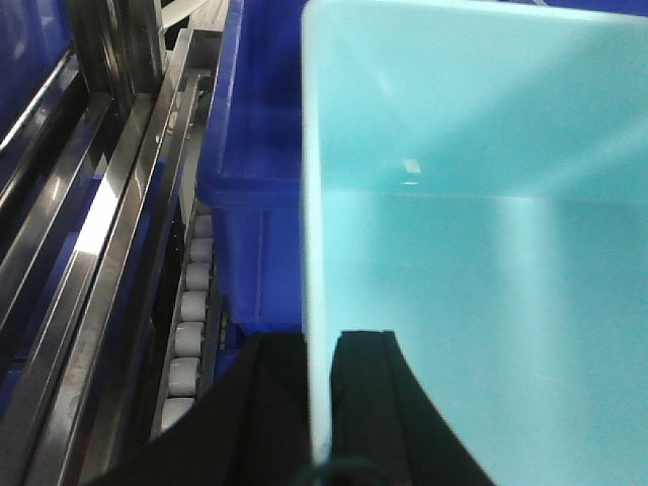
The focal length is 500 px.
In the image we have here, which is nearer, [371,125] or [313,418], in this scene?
[313,418]

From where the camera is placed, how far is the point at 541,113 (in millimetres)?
241

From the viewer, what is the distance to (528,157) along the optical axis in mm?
238

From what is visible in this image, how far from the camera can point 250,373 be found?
0.314 ft

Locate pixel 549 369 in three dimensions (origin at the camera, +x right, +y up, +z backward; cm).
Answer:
(10.2, -6.4, -21.7)

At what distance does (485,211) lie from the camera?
24.6cm

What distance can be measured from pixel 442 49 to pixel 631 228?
131 millimetres

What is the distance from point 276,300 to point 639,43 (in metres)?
0.319

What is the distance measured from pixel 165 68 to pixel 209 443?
78.4 centimetres

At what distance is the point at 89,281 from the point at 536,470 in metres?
0.399

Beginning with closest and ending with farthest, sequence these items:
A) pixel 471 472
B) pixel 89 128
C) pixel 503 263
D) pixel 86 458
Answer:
pixel 471 472 → pixel 503 263 → pixel 86 458 → pixel 89 128

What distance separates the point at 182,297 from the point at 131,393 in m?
0.120

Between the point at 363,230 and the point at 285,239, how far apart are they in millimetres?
134

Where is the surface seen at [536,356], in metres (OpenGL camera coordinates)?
(0.097, -0.059, -0.218)

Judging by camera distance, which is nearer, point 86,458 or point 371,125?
point 371,125

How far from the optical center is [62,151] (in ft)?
2.061

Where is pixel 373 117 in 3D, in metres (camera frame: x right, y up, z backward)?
(0.030, 0.050, -0.245)

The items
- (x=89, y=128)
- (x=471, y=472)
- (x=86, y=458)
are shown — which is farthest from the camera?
(x=89, y=128)

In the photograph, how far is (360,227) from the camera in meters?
0.247

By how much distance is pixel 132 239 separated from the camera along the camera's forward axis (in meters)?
0.510

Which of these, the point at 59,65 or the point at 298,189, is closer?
the point at 298,189

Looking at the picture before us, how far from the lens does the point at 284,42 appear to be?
0.740 metres

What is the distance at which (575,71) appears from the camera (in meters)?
0.234
